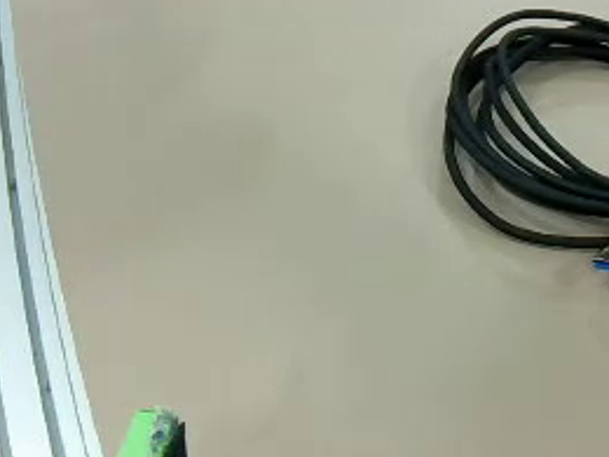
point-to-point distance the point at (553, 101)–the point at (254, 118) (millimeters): 139
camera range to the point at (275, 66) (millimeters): 407
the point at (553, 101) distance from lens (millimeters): 381
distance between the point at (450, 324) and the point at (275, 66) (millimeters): 166
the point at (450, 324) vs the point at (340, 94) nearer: point at (450, 324)
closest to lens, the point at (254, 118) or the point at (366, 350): point at (366, 350)
